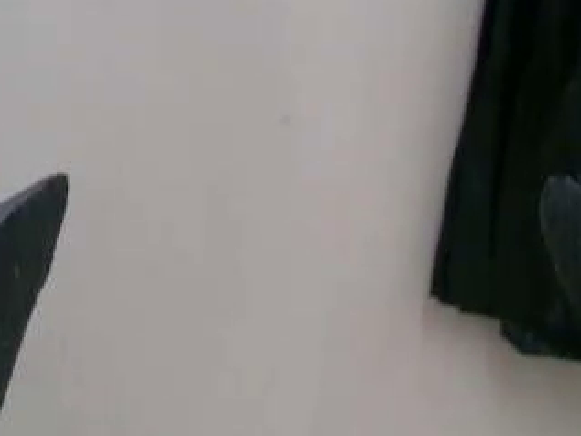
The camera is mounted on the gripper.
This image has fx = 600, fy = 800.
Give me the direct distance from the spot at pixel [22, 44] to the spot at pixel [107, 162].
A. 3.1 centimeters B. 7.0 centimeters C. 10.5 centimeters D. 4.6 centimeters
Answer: C.
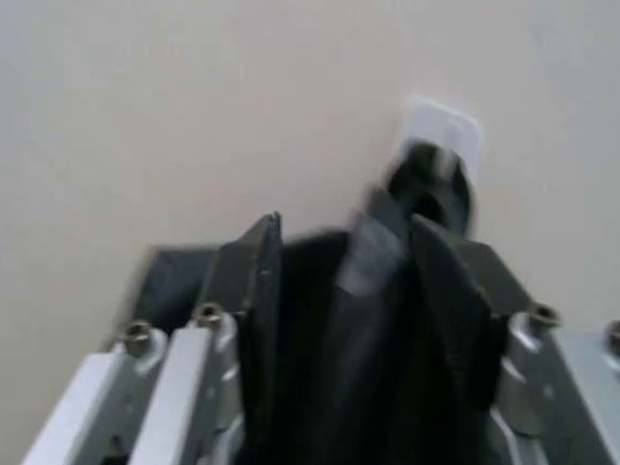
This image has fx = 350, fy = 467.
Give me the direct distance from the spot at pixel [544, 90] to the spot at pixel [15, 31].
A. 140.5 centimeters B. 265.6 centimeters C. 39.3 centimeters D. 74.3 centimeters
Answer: C.
